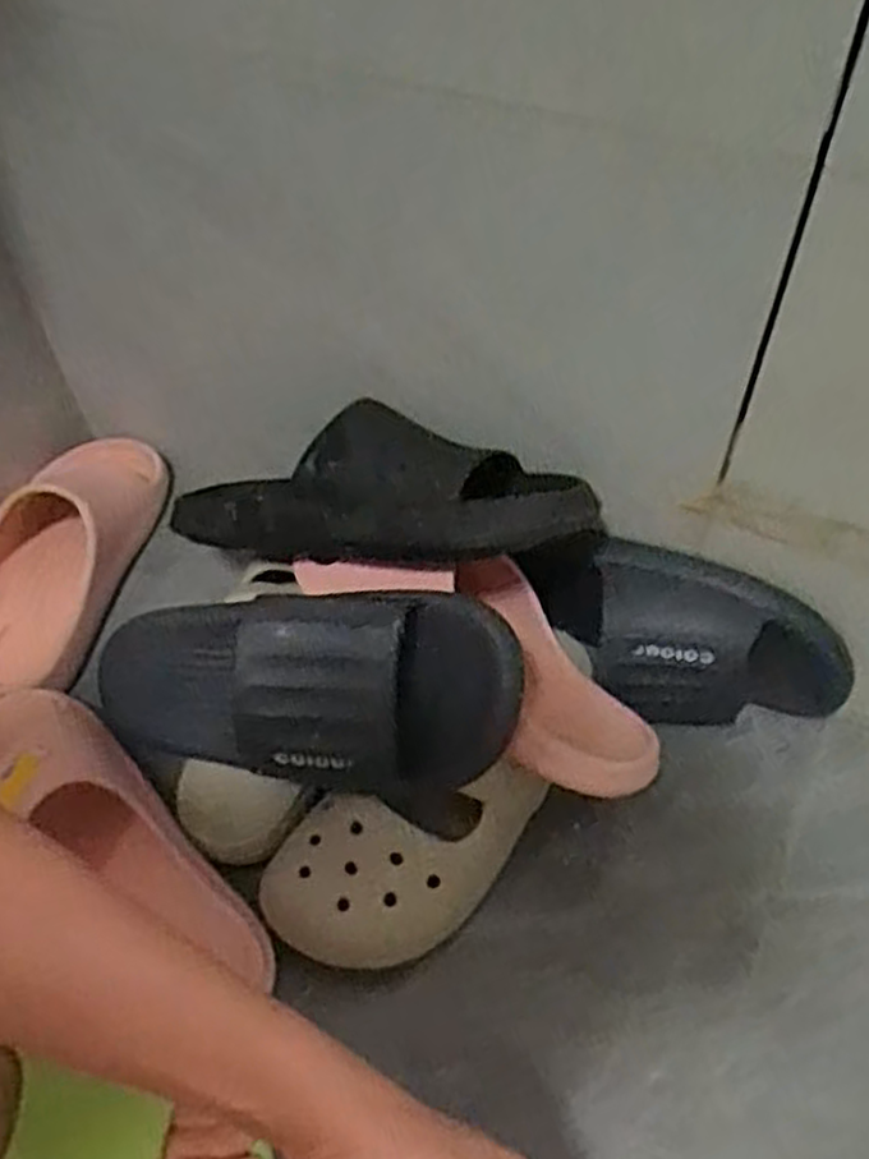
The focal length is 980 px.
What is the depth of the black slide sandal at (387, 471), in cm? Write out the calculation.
Opposite edges: (173, 507), (603, 518)
Actual size ≈ 24.7 cm
Apparent size = √((603 - 173)² + (518 - 507)²) = 430 px
Depth = focal length × actual size / apparent size = 980 × 24.7 / 430 = 56.3 cm
